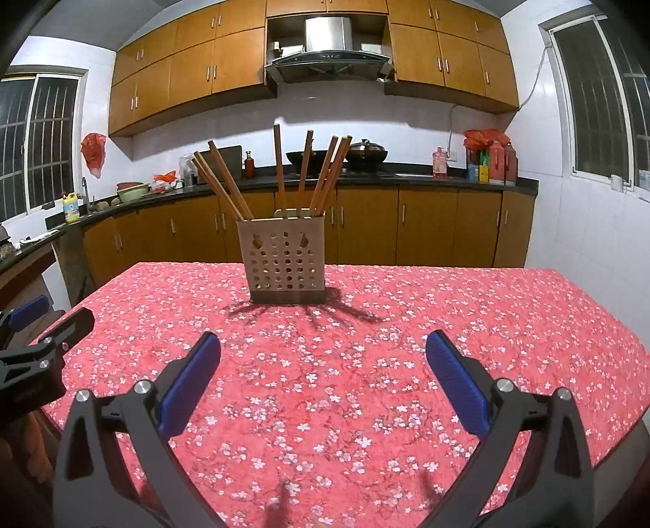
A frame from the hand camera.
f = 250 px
Find the distance between pixel (x=455, y=151) and the camera. [feet]
=> 5.8 feet
Between pixel (x=320, y=298) and pixel (x=357, y=139), which is nearer the lens?
=> pixel (x=320, y=298)
How far is pixel (x=320, y=298) from pixel (x=279, y=99), in feet?
=> 6.4 feet
